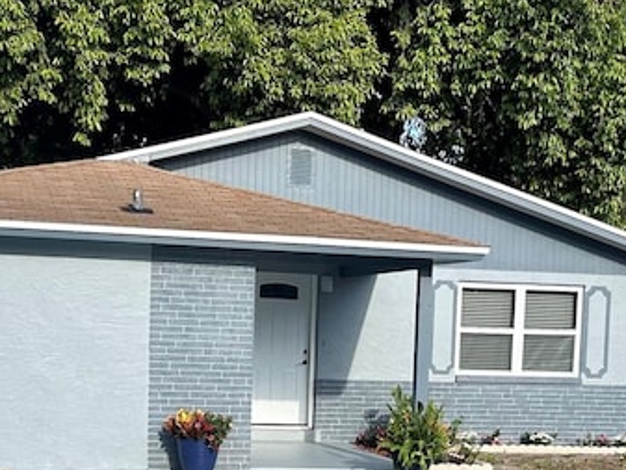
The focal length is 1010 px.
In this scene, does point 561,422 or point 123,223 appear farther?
point 561,422

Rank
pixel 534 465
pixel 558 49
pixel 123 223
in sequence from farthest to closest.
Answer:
1. pixel 558 49
2. pixel 534 465
3. pixel 123 223

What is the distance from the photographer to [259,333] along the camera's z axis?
1223 cm

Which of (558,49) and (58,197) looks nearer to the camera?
(58,197)

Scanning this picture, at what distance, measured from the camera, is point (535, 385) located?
41.8ft

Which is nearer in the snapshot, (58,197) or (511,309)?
(58,197)

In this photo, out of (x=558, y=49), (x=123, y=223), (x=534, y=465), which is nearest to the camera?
(x=123, y=223)

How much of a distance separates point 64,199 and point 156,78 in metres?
6.52

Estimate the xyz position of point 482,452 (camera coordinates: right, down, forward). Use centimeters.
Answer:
(199, 255, 1199)

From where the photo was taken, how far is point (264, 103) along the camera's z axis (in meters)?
16.0

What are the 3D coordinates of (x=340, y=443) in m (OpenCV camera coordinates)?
(0.33, 2.47, 12.09)

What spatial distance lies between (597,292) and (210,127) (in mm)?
7487

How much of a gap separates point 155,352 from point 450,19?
9.73m

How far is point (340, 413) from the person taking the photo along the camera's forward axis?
39.8 feet

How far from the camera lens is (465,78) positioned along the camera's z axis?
16.9 metres

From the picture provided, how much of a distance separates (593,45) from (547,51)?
3.01 feet

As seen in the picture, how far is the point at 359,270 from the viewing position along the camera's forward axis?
38.9 ft

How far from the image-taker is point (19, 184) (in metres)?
10.3

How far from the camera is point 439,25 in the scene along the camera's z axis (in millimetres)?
16645

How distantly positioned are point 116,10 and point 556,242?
722 centimetres

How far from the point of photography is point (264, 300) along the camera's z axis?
12271 millimetres

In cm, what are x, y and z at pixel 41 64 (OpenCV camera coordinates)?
(-402, -253, 1494)

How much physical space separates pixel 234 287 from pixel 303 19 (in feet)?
24.0
